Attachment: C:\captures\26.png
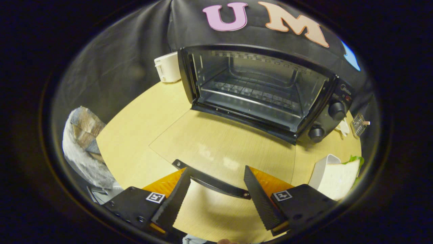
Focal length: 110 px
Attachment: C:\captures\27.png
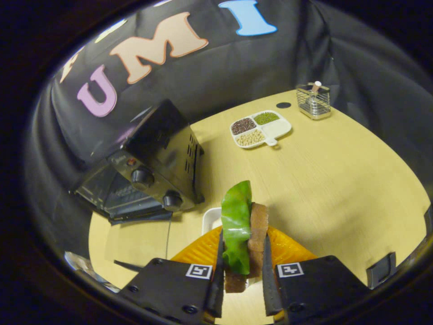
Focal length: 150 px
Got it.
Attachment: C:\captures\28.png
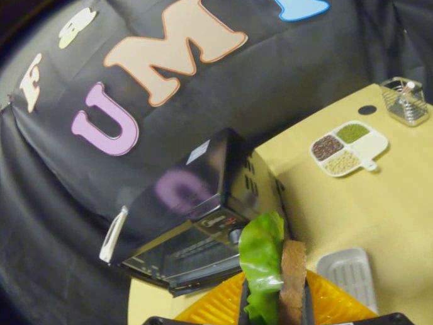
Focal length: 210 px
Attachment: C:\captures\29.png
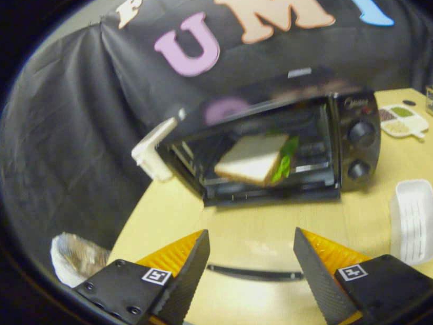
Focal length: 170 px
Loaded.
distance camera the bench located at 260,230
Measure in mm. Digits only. 271
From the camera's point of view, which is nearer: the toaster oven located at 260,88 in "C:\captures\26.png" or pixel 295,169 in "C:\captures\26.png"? pixel 295,169 in "C:\captures\26.png"
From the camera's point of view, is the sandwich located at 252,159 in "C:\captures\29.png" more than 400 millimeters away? No.
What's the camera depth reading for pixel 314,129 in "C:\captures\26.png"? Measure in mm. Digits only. 153
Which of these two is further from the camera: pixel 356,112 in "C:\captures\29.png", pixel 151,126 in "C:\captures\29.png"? pixel 151,126 in "C:\captures\29.png"
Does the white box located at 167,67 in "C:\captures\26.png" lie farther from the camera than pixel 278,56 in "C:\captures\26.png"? Yes.
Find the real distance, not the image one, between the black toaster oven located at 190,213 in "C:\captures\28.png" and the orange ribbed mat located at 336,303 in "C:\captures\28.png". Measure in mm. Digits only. 191
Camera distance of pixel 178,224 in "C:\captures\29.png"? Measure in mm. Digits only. 384
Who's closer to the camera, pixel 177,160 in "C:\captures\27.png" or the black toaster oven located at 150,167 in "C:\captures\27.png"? black toaster oven located at 150,167 in "C:\captures\27.png"
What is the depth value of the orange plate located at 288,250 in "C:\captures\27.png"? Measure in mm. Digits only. 76
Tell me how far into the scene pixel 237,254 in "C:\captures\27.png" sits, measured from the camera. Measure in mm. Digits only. 87
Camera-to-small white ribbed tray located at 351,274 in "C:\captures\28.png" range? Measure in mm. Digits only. 198
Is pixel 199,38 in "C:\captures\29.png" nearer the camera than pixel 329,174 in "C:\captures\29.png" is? No.
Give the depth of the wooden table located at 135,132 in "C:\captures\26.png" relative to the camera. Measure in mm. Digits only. 286
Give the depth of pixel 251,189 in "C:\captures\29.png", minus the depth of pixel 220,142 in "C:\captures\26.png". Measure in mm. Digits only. 70
